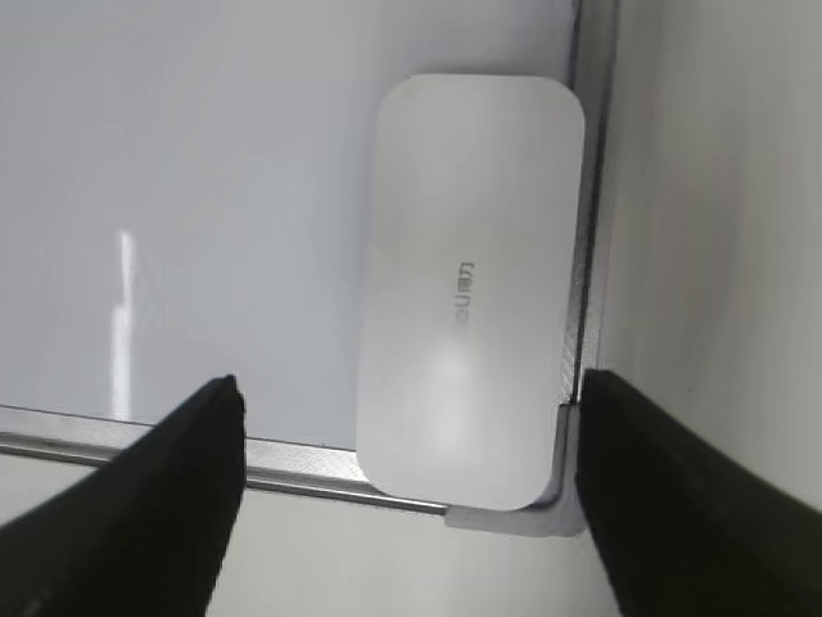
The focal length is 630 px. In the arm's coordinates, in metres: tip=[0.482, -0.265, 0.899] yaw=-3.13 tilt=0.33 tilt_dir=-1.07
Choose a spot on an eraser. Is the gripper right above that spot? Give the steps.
Eraser: at (466, 289)
Spot straight below the gripper: (442, 331)
Offset right in the picture: about 0.008 m
Offset up in the picture: about 0.013 m
Picture right, in the arm's axes = (cos(yaw), sin(yaw)) = (cos(-3.13), sin(-3.13)) = (-1.000, -0.012)
Picture up, in the arm's axes = (-sin(yaw), cos(yaw)) = (0.012, -1.000)
Move = offset right * picture right + offset up * picture up = 0.008 * (-1.000, -0.012) + 0.013 * (0.012, -1.000) = (-0.008, -0.013) m
Goal = tip + move = (0.482, -0.265) + (-0.008, -0.013) = (0.474, -0.278) m
Length of the move = sqrt((-0.008)^2 + (-0.013)^2) = 0.015 m
Lined up (within 0.02 m)? 0.015 < 0.02, so yes
